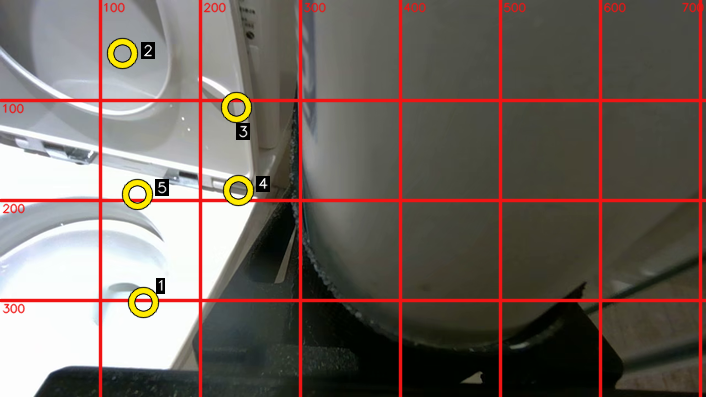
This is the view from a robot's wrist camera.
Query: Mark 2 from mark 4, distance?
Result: 9.3 in
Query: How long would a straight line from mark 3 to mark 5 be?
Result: 9.1 in
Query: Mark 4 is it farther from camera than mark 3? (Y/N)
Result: Y
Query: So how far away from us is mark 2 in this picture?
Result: 17.5 in
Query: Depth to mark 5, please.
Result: 21.2 in
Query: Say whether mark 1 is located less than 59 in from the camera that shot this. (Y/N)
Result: Y
